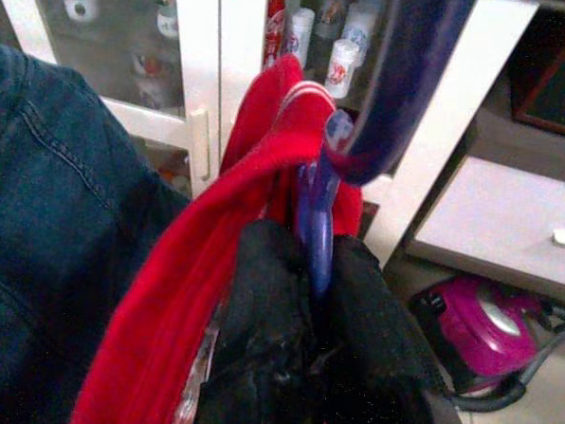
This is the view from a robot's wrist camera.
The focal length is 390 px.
> Of the two, the point at (456,201) and the point at (207,43), which is closest to the camera?
the point at (207,43)
> Work out which of the point at (227,18) and the point at (533,251) is closer to the camera.
the point at (227,18)
> Give me the direct distance from the point at (414,173) to the point at (533,251).
about 10.2 in
> How far away from the viewer does the point at (414,173) sit?
about 25.2 in
> How far from the camera would you say the point at (405,177) is?
about 25.6 in
> From this vantage point, how far off is the point at (355,11)?
about 25.5 in
